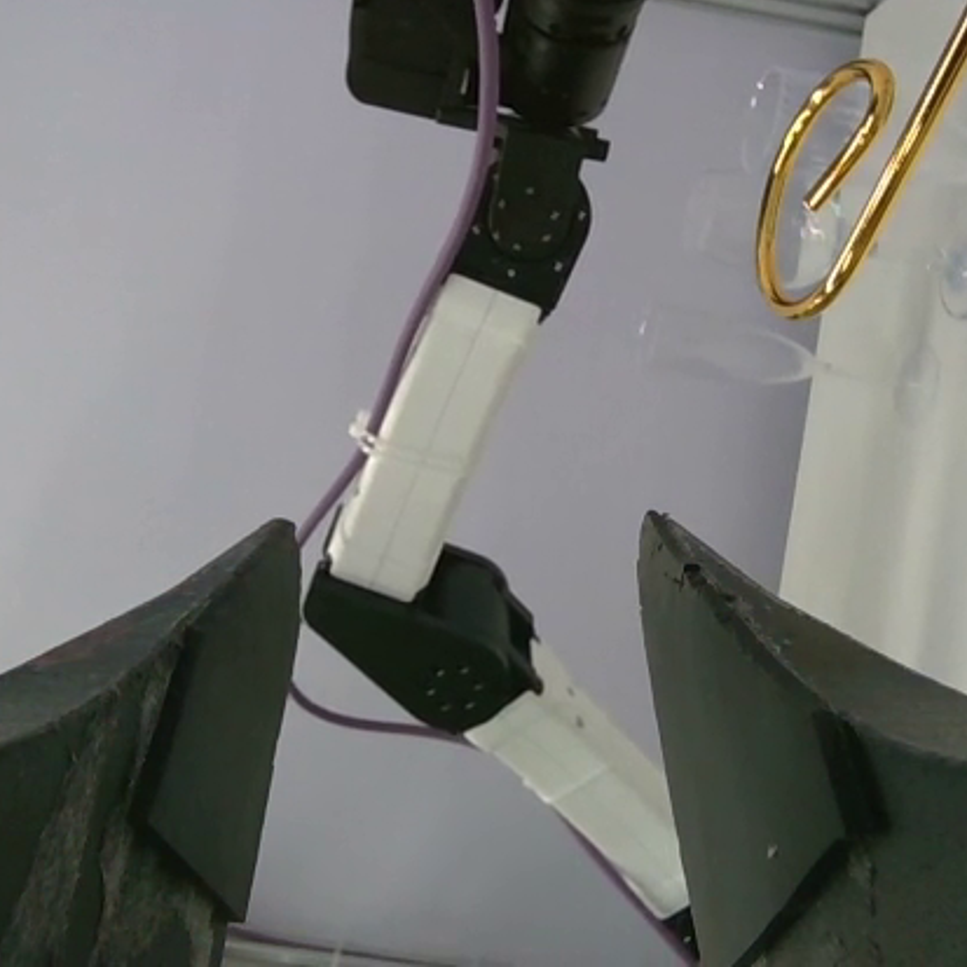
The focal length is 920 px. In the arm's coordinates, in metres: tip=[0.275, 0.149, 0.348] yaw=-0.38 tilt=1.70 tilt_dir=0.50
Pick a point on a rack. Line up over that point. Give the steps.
Rack: pixel (823, 195)
Going straight down, the gripper lands: right of the image
Error right in the image ~ 0.072 m (as if seen from straight overhead; perspective puts the point's pixel left of the landing spot)
Error up in the image ~ 0.057 m
Image right, in the arm's axes = (cos(yaw), sin(yaw)) = (cos(-0.38), sin(-0.38)) = (0.929, -0.371)
Image up, in the arm's axes = (-sin(yaw), cos(yaw)) = (0.371, 0.929)
Move = error right * image right + error up * image up = 0.072 * (0.929, -0.371) + 0.057 * (0.371, 0.929) = (0.088, 0.026) m
Target = tip + move = (0.275, 0.149) + (0.088, 0.026) = (0.363, 0.175) m
Length of the move = sqrt(0.088**2 + 0.026**2) = 0.092 m
Lined up before the move (within 0.02 m)? 0.092 >= 0.02, so no
